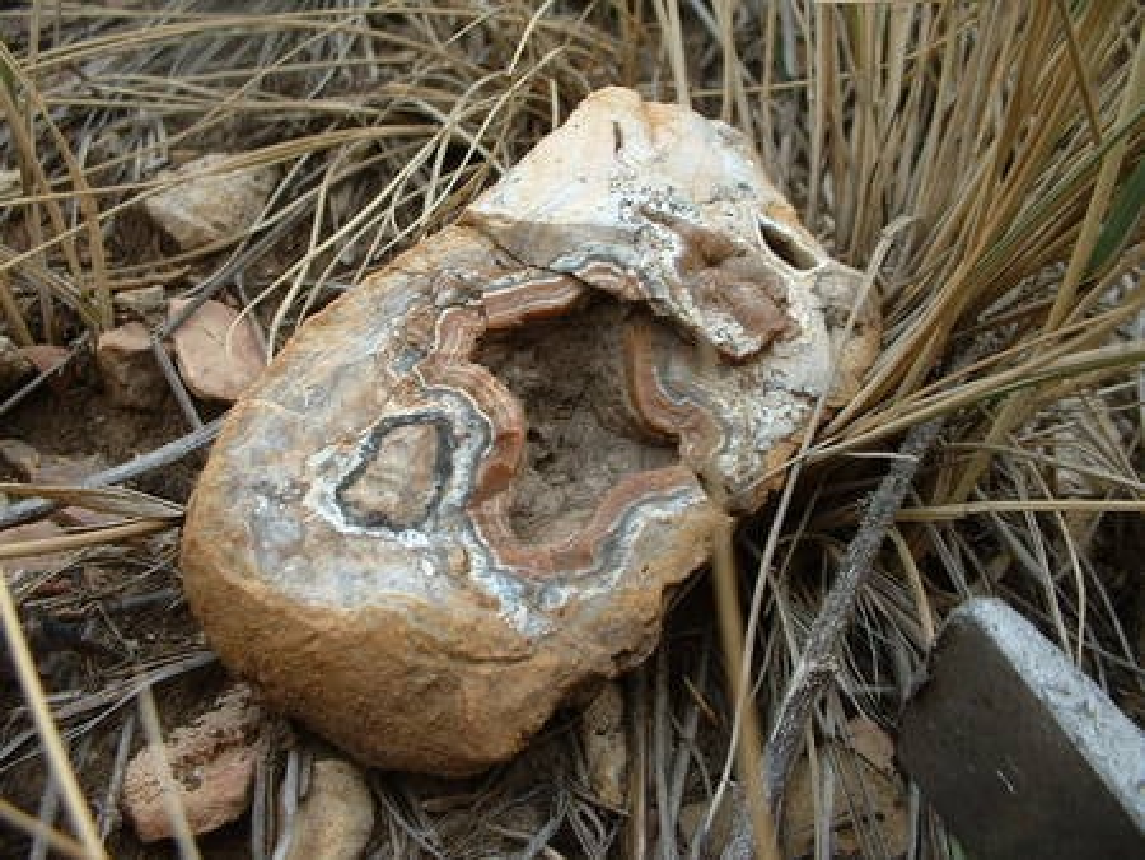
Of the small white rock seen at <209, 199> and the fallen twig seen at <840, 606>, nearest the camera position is the fallen twig.
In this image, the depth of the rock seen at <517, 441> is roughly 31.5 cm.
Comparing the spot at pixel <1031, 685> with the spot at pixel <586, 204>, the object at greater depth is the spot at pixel <586, 204>.
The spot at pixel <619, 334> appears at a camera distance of 33.5 cm.
